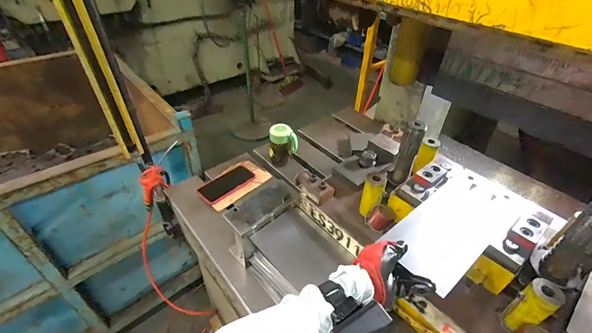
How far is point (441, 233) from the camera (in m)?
0.51
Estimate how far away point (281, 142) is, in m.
0.91
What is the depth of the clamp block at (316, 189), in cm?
67.5
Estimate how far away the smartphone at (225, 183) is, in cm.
88.0
